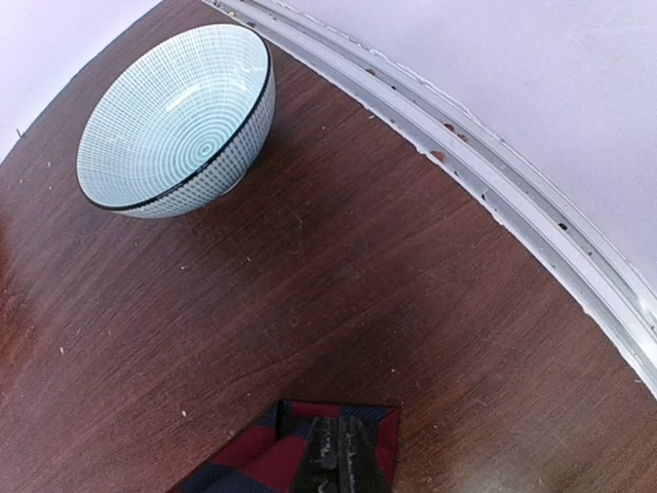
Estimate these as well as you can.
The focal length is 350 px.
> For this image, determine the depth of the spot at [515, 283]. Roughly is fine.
Approximately 14 centimetres.
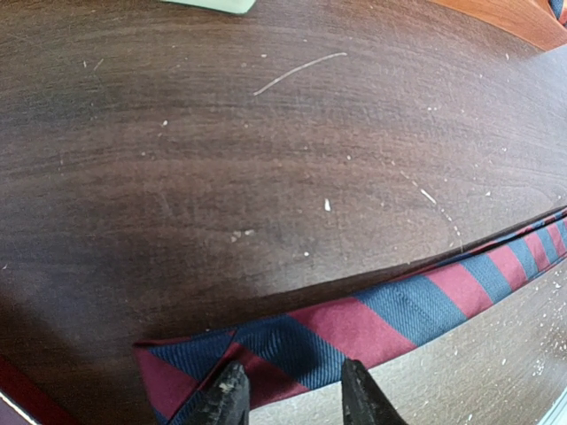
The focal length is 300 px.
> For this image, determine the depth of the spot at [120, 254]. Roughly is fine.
Approximately 9 centimetres.
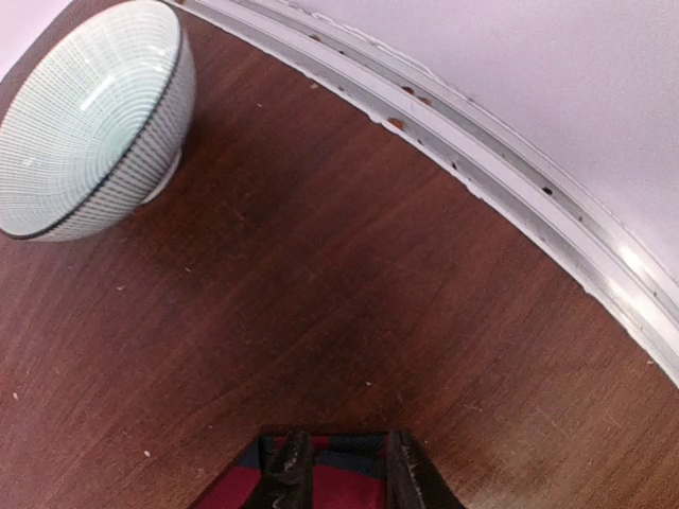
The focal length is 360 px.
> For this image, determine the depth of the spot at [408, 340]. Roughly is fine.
Approximately 12 centimetres.
